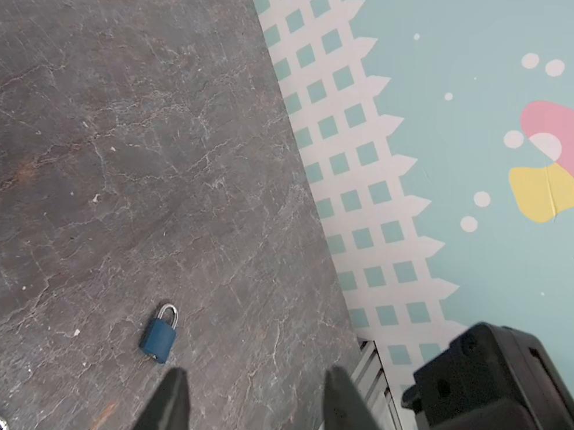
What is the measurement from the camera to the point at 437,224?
59.7 cm

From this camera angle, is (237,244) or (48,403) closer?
(48,403)

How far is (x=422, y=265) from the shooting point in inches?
24.35

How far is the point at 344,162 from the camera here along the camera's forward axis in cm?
64.4

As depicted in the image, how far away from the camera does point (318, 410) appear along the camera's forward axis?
0.507m

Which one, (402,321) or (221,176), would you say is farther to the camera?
(402,321)

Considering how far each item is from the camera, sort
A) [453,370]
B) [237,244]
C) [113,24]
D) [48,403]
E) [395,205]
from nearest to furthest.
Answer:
[453,370] < [48,403] < [113,24] < [237,244] < [395,205]

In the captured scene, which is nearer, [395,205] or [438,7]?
[438,7]

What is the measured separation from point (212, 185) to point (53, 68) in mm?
191

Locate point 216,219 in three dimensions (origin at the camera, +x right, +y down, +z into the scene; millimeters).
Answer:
(-78, 3, 424)

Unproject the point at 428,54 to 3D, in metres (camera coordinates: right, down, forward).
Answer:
(0.200, -0.217, 0.556)

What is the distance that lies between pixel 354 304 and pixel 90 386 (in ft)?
1.565

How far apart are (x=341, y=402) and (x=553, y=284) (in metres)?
0.567

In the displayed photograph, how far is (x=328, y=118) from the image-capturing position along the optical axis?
0.643 metres

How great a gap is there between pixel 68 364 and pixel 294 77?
1.739 feet

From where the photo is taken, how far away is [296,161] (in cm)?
60.9

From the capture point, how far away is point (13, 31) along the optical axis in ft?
0.883

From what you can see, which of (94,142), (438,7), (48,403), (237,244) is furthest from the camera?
(438,7)

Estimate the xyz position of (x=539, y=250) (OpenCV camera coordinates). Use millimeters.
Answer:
(324, 39, 544)

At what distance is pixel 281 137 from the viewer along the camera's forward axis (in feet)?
1.913

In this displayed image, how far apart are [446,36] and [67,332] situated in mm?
557

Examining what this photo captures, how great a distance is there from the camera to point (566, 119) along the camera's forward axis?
0.501 meters

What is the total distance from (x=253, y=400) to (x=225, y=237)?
155 mm
